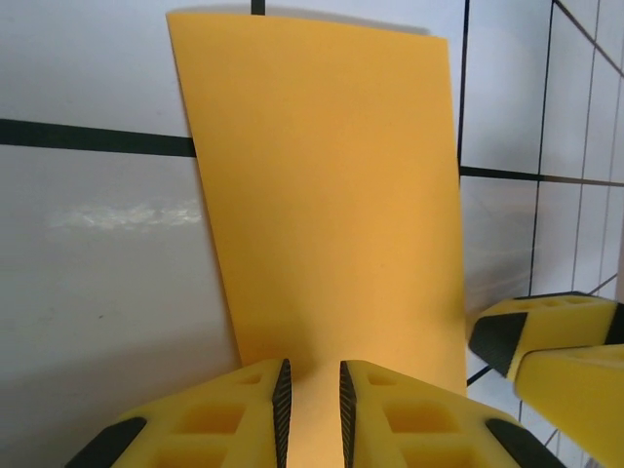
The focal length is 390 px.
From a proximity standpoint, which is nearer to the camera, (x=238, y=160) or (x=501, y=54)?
(x=238, y=160)

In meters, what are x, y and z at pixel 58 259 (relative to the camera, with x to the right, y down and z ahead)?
(-0.043, 0.004, 0.066)

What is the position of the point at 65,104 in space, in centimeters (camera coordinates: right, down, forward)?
(-4.1, -2.2, 6.4)

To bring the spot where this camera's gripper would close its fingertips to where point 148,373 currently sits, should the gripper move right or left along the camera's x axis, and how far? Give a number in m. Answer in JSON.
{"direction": "left", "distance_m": 0.035}

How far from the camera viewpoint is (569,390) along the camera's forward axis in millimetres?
111

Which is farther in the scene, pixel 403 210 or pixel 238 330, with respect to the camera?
pixel 403 210

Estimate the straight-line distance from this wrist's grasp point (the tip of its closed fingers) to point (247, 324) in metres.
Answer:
0.02

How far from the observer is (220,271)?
0.09m

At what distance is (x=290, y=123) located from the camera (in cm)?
9.4

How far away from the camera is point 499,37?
173mm

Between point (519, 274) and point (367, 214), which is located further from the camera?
point (519, 274)

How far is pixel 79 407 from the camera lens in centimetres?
7.0

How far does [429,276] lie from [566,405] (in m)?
0.06

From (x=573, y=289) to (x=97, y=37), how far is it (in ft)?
1.17

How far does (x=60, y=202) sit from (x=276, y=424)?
0.06 m

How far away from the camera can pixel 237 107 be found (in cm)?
8.5

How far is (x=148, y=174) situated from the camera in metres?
0.07

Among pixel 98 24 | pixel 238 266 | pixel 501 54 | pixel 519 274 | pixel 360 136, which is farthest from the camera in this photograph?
pixel 519 274

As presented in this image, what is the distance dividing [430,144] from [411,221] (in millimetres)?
29

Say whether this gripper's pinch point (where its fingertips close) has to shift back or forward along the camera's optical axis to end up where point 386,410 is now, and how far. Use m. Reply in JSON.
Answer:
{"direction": "back", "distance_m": 0.026}

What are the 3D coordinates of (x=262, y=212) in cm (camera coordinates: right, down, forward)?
(-1.1, -0.6, 9.2)

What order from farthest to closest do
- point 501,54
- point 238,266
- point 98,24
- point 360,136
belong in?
1. point 501,54
2. point 360,136
3. point 238,266
4. point 98,24

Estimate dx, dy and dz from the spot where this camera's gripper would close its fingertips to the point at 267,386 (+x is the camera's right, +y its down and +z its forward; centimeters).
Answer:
(-1.0, -0.5, -1.8)

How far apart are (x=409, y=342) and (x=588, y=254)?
281 mm

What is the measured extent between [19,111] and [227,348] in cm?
6.1

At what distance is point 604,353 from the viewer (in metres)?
0.12

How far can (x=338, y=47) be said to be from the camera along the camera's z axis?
0.10m
